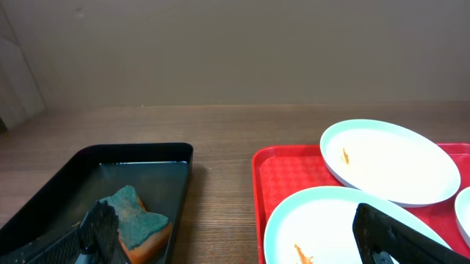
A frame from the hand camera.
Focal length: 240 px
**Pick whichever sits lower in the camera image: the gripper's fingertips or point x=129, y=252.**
point x=129, y=252

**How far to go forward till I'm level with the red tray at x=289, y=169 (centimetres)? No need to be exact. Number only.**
24

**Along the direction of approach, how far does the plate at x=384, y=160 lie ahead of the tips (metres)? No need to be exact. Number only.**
0.25

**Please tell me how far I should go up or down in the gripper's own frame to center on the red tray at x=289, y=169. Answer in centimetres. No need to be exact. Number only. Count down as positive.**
15

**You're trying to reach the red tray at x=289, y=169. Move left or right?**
right

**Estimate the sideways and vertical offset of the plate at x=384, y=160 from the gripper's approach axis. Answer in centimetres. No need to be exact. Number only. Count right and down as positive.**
24, 14

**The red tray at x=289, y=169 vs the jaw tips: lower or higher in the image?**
higher

